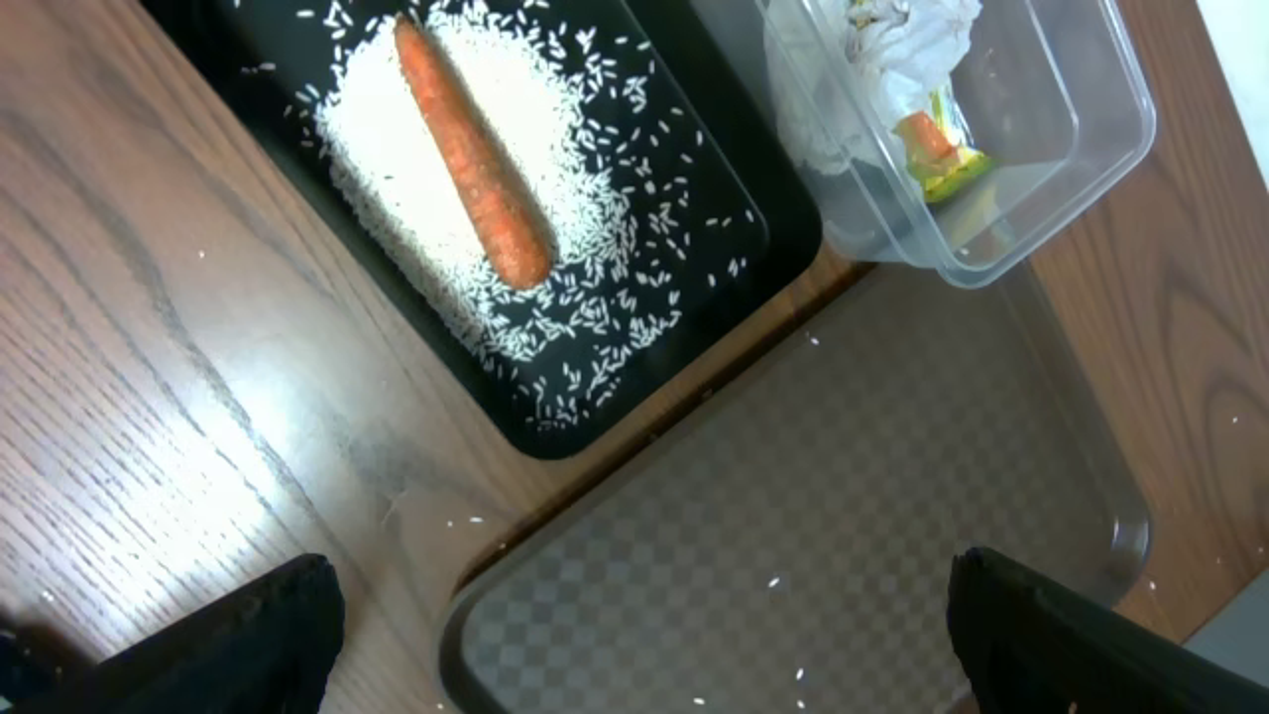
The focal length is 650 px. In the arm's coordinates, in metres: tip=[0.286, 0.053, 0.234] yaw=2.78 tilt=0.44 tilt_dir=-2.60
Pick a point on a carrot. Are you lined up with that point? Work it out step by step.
Carrot: at (504, 217)
Going straight down, the gripper lands at: (504, 370)
Gap right in the image ~ -0.001 m
Gap up in the image ~ 0.073 m
Image right, in the arm's axes = (cos(yaw), sin(yaw)) = (cos(2.78), sin(2.78)) = (-0.935, 0.354)
Image up, in the arm's axes = (-sin(yaw), cos(yaw)) = (-0.354, -0.935)
Move = gap right * image right + gap up * image up = -0.001 * (-0.935, 0.354) + 0.073 * (-0.354, -0.935) = (-0.025, -0.069) m
New position = tip + move = (0.286, 0.053) + (-0.025, -0.069) = (0.261, -0.016) m
Distance to move = sqrt((-0.025)**2 + (-0.069)**2) = 0.073 m
Lined up (within 0.02 m)? 0.073 >= 0.02, so no
